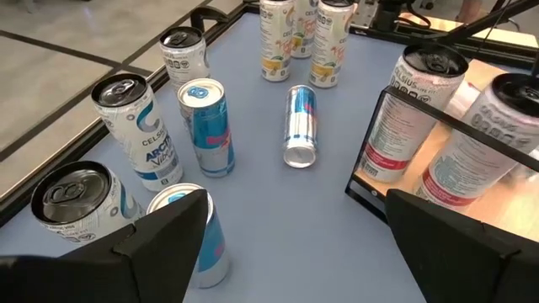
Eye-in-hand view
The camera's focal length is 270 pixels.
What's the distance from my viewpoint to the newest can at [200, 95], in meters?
0.30 m
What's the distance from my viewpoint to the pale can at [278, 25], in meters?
0.44 m
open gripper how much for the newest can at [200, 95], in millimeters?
47 mm
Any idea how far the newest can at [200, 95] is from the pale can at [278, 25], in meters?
0.22 m
